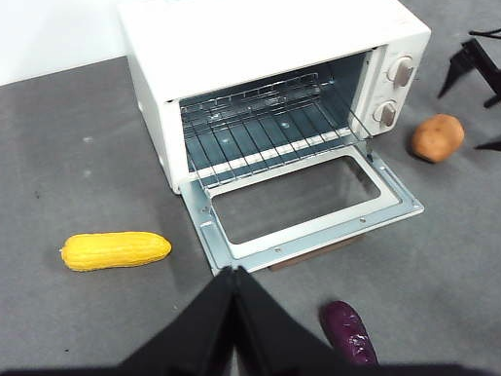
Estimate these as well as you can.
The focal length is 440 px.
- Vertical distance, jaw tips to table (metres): 0.410
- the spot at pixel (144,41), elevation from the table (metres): 0.208
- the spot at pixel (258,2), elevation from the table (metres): 0.210
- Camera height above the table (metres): 0.526
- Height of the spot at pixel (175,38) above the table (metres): 0.209
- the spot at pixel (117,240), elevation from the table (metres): 0.039
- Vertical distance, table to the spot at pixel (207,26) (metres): 0.209
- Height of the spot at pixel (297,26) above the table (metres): 0.209
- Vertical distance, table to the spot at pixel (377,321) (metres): 0.000
